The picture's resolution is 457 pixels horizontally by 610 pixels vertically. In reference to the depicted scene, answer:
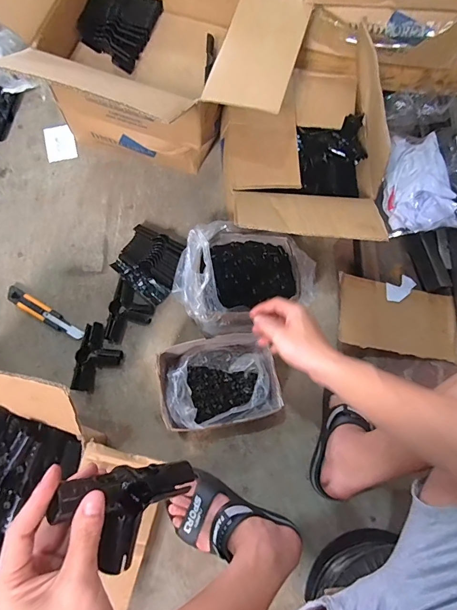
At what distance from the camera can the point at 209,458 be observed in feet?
2.378

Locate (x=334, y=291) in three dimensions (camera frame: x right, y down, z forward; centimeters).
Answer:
(23.0, -2.9, 82.7)

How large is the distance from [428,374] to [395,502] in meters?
0.257

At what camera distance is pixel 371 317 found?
2.497 feet

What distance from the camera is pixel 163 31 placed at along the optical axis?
763 mm

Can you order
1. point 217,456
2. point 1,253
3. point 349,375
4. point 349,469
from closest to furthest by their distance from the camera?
1. point 349,375
2. point 349,469
3. point 217,456
4. point 1,253

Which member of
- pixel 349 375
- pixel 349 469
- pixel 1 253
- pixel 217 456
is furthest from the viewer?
pixel 1 253

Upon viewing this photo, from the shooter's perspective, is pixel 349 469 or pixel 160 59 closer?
pixel 349 469

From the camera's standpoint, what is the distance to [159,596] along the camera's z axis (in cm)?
66.0

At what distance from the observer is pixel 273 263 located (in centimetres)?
78.9

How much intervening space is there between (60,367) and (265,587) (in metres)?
0.521

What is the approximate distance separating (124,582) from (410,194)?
844 millimetres

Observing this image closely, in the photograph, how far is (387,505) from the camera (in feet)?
2.315

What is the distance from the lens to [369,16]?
2.243ft

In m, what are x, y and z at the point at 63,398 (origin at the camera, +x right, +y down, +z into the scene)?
(-0.222, 0.127, 0.516)

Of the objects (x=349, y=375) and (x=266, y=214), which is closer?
(x=349, y=375)

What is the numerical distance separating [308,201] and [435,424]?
430 millimetres

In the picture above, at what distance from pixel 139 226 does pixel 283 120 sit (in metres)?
0.370

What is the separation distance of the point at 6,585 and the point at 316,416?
0.583 m

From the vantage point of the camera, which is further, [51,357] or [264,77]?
[51,357]

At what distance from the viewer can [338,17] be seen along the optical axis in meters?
0.704

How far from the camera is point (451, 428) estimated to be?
399 mm

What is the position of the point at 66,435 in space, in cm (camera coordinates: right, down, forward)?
(-25.4, 20.4, 60.1)
